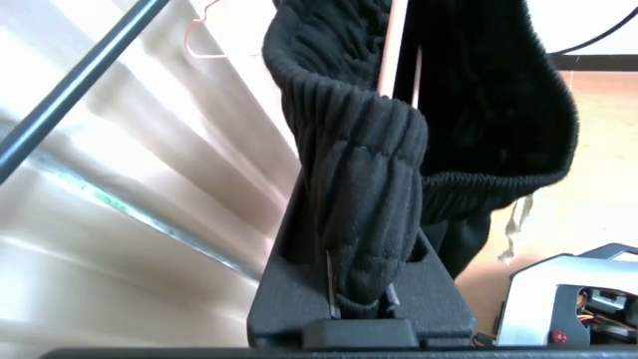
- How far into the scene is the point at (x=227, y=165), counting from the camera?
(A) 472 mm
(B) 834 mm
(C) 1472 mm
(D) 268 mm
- B
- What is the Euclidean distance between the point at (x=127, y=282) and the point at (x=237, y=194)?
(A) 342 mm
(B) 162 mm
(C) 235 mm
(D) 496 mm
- A
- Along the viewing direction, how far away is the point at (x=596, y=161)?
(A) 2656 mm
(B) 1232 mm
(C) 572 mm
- B
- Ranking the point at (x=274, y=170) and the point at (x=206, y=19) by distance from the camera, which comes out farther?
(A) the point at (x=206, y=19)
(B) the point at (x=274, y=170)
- B
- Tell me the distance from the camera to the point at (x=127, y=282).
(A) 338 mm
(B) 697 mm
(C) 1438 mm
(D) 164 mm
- B
